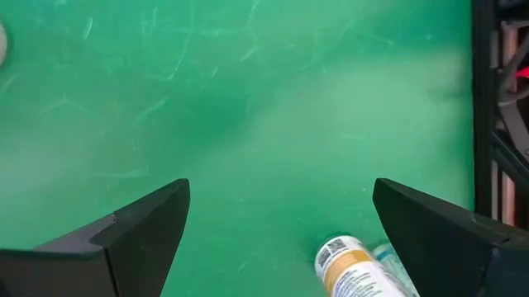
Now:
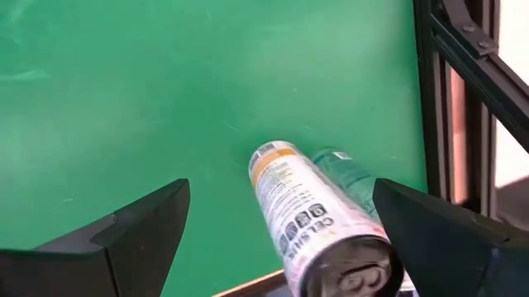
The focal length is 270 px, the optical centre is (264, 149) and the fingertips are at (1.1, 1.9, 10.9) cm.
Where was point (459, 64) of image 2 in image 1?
[514, 173]
